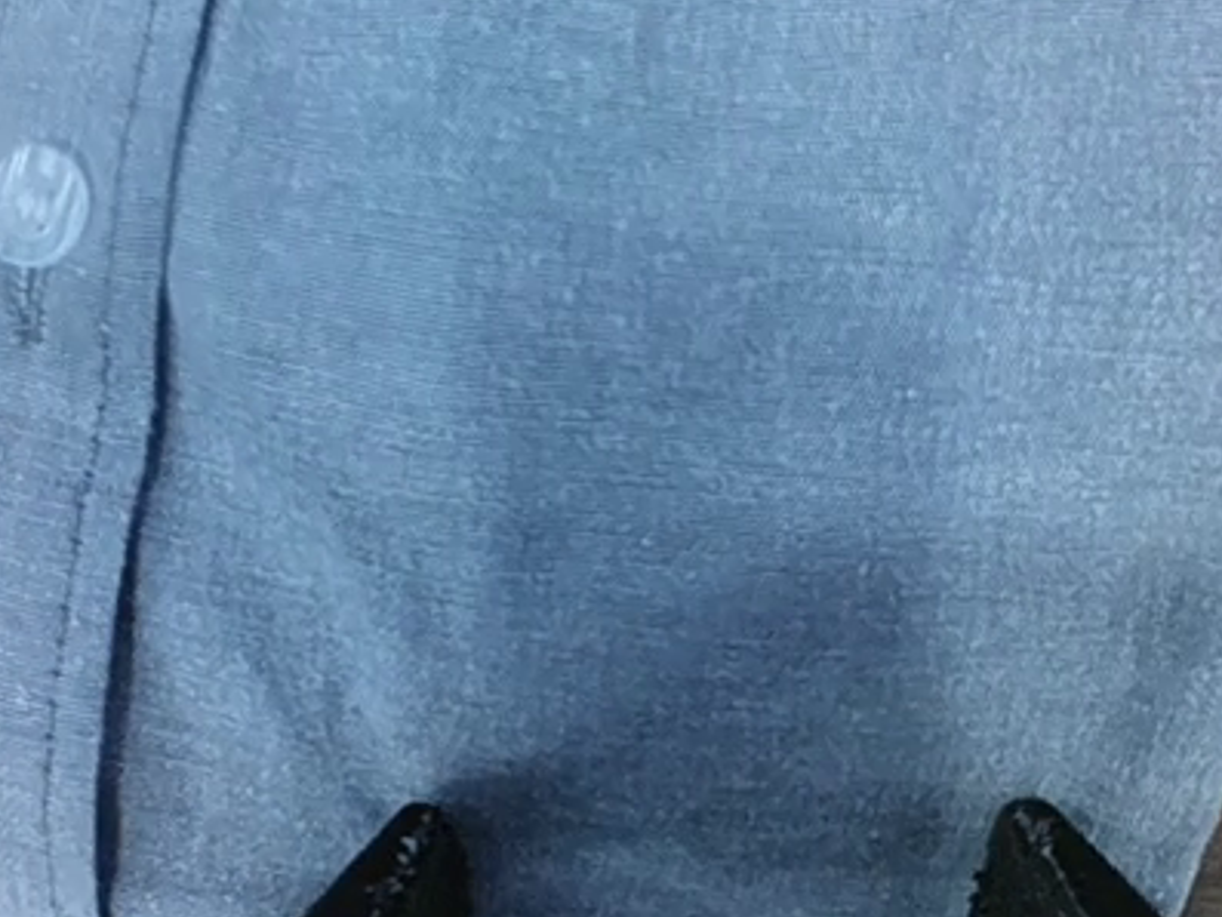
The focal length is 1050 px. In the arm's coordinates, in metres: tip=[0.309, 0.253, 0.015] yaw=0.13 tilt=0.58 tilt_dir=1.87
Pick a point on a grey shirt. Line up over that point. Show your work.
Grey shirt: at (543, 201)
Where the gripper would land: (730, 861)
Gap right in the picture ≈ -0.016 m
Gap up in the picture ≈ 0.067 m
Picture right, in the arm's axes = (cos(yaw), sin(yaw)) = (cos(0.13), sin(0.13)) = (0.992, 0.130)
Picture up, in the arm's axes = (-sin(yaw), cos(yaw)) = (-0.130, 0.992)
Move = gap right × picture right + gap up × picture up = -0.016 × (0.992, 0.130) + 0.067 × (-0.130, 0.992) = (-0.025, 0.064) m
Target = tip + move = (0.309, 0.253) + (-0.025, 0.064) = (0.284, 0.317) m
Distance to move = √((-0.025)² + 0.064²) = 0.069 m
Already lined up (within 0.02 m)? 0.069 ≥ 0.02, so no
